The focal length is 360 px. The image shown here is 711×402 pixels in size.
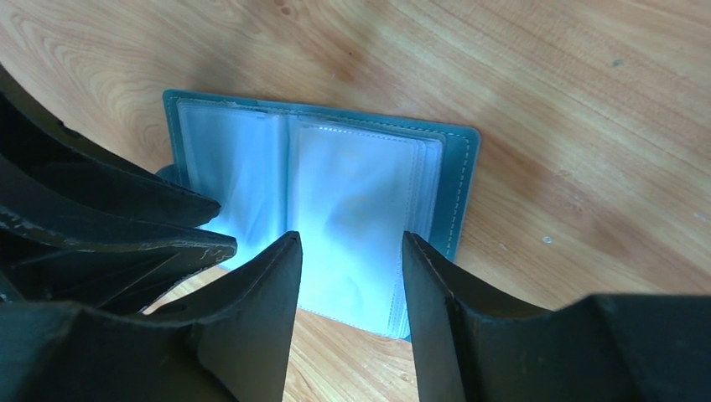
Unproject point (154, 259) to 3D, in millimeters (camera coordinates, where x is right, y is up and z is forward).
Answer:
(-82, -25, 149)

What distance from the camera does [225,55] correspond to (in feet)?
0.57

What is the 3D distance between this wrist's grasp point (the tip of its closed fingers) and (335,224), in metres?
0.02

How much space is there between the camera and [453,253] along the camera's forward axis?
0.15 m

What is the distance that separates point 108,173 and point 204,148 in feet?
0.16

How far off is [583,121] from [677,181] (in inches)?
1.36

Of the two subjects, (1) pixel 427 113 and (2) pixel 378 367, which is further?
(2) pixel 378 367

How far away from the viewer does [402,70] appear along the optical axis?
0.464 feet

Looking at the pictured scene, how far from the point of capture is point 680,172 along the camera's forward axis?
114mm

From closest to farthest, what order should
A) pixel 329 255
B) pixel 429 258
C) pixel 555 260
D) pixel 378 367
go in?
pixel 429 258 < pixel 555 260 < pixel 329 255 < pixel 378 367

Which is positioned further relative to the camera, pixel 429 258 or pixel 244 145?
pixel 244 145

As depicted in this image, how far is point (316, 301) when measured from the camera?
18.3 centimetres

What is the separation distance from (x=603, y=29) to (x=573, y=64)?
0.040 ft

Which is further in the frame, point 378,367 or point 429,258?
point 378,367

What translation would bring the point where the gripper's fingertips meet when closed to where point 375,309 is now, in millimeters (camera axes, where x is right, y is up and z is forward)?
(17, -35, 22)

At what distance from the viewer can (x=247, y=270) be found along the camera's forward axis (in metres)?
0.10

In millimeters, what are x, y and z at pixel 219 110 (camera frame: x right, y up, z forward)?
(-64, 43, 173)

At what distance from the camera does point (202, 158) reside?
0.19 meters

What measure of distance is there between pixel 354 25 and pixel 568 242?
0.389ft

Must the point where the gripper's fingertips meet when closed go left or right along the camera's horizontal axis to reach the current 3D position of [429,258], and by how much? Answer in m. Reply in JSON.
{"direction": "right", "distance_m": 0.030}

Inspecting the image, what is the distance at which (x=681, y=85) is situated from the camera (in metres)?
0.11

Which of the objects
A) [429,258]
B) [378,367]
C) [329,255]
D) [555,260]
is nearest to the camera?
[429,258]

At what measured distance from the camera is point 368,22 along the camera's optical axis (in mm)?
141

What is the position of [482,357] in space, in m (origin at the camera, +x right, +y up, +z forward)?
(0.021, -0.025, 0.057)

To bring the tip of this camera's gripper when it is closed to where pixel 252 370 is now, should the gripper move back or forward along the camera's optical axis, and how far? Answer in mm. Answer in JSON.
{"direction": "back", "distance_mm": 70}

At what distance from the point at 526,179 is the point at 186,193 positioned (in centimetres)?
15.1

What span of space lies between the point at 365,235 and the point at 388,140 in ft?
0.14
